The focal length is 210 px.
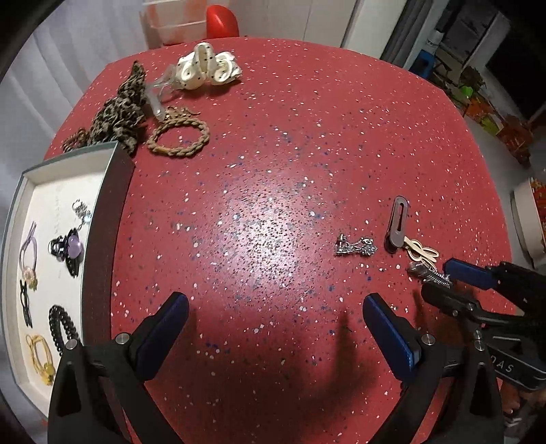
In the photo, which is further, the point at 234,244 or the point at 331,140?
the point at 331,140

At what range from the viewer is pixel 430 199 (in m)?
0.178

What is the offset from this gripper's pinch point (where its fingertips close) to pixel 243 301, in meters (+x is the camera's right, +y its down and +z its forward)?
(-0.021, 0.011, 0.005)

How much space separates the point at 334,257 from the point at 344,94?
20.5 cm

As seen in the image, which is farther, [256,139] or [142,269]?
[256,139]

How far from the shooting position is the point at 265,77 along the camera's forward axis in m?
0.208

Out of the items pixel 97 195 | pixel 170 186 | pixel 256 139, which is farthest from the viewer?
pixel 256 139

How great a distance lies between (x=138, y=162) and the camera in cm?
15.8

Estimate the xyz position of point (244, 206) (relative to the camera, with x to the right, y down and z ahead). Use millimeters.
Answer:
(-22, -20, 155)

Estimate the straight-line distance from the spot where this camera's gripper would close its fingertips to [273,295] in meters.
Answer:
0.011

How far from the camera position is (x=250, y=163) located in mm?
166

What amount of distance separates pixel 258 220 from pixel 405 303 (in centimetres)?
13.8

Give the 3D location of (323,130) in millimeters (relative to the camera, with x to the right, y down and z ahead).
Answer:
(47, -101, 186)

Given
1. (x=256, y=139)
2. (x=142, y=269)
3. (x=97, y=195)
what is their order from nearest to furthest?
(x=97, y=195)
(x=142, y=269)
(x=256, y=139)

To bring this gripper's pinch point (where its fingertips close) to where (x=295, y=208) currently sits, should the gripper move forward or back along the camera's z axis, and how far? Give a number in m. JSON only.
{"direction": "forward", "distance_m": 0.027}

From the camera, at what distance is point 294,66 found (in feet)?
0.737

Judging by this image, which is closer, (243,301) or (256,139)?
(243,301)

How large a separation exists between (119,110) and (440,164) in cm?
36.8

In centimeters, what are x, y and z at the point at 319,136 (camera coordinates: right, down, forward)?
(4.2, -9.2, 18.3)

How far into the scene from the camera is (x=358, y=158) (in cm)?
18.0

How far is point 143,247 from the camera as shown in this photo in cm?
13.8

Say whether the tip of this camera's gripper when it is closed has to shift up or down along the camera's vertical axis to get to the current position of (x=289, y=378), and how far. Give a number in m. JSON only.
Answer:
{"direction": "down", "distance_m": 0.067}

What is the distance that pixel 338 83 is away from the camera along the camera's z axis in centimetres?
21.9

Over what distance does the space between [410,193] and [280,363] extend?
190mm

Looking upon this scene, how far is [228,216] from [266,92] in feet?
0.507

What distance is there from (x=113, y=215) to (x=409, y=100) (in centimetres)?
40.9

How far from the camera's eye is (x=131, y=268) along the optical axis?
0.132 metres
